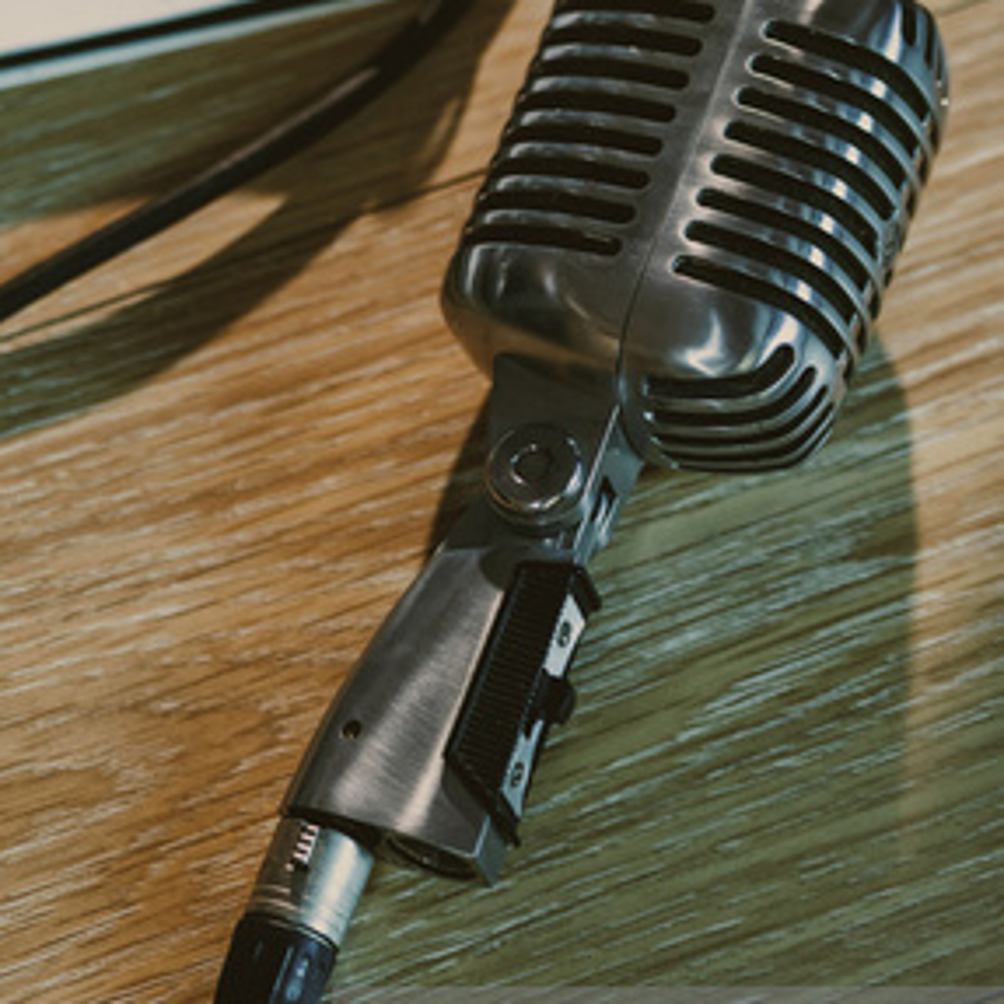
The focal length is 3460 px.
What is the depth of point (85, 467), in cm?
70.4
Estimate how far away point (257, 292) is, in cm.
71.7
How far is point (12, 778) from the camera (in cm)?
68.3
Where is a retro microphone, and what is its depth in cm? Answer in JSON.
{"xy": [606, 369], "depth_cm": 63.9}
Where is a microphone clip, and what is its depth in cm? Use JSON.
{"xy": [481, 645], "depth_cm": 65.5}
